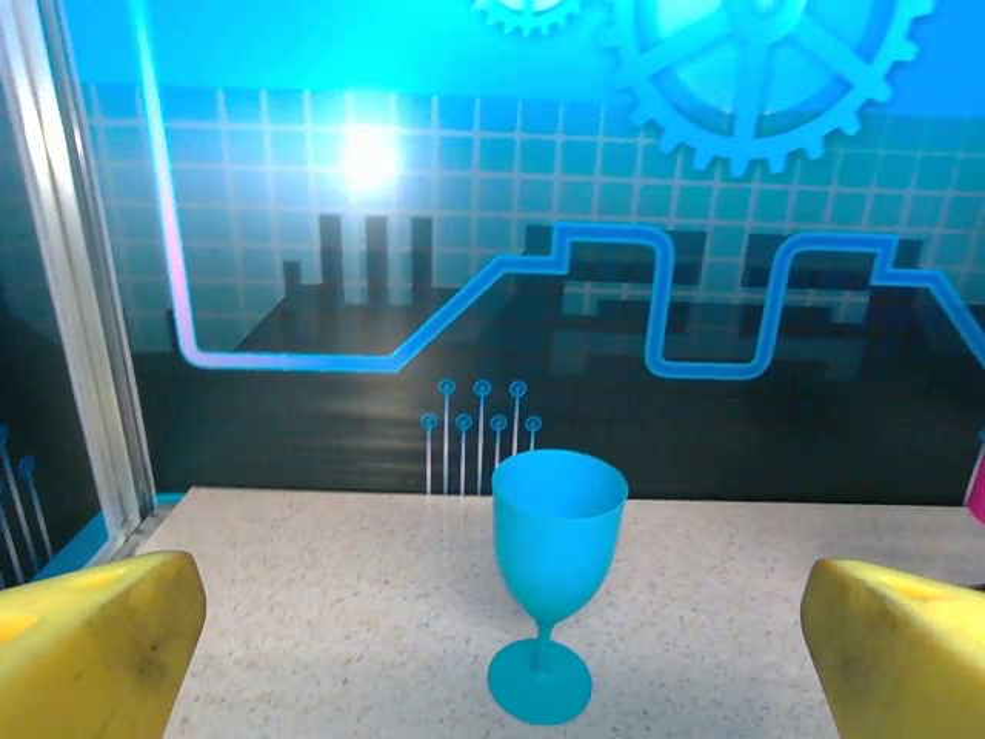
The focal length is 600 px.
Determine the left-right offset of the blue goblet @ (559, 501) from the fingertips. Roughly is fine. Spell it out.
right by four centimetres

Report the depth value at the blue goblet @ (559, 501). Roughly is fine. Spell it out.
forty-one centimetres

